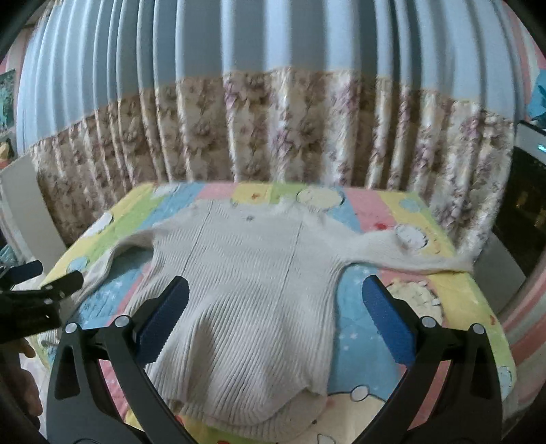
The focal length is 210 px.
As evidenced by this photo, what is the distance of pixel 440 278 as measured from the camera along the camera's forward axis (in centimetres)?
31.5

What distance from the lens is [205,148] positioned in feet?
2.853

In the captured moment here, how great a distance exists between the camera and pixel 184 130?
0.762m

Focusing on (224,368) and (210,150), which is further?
(210,150)

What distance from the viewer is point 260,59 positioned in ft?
2.203

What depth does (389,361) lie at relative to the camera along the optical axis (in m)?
0.205

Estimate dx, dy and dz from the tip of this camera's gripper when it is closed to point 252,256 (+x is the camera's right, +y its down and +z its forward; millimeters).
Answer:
(-41, 35, 264)

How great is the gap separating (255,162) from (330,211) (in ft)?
1.613

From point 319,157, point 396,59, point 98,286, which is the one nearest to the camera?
point 98,286

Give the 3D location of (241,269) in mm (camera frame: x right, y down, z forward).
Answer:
(-57, 90, 362)

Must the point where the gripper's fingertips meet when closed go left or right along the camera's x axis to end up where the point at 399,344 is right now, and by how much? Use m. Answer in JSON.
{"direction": "right", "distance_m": 0.049}

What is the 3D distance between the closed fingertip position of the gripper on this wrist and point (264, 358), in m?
0.164

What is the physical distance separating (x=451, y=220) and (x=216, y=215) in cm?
87.0

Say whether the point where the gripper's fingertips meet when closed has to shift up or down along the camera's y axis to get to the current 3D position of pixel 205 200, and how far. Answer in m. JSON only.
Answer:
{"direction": "up", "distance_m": 0.085}

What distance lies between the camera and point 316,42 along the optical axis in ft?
1.873

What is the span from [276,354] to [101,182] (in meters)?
1.459

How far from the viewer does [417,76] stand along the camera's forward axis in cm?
53.0

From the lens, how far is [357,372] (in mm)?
202

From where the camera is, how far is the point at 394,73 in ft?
1.793

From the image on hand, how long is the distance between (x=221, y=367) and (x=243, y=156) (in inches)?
31.45

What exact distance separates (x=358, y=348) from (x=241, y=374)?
159mm

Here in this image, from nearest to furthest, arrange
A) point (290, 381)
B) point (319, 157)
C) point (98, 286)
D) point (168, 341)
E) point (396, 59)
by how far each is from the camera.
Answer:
1. point (290, 381)
2. point (168, 341)
3. point (98, 286)
4. point (396, 59)
5. point (319, 157)

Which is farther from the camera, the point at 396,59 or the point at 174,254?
the point at 396,59

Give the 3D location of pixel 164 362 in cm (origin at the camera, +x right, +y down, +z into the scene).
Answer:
(-13.6, 18.1, 19.2)

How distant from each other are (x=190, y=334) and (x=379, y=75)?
90.8 cm

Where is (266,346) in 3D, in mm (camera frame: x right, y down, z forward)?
(-9, 163, 232)

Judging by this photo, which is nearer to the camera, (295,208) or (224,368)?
(224,368)
